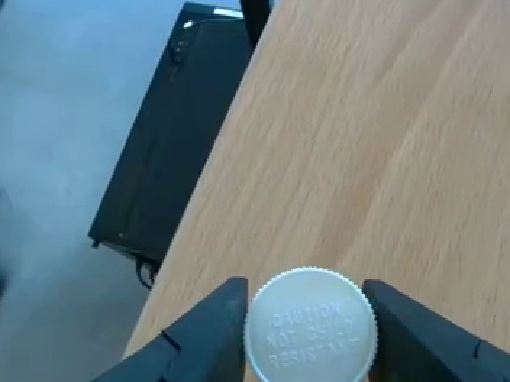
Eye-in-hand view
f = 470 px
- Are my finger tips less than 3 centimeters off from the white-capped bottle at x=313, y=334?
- Yes
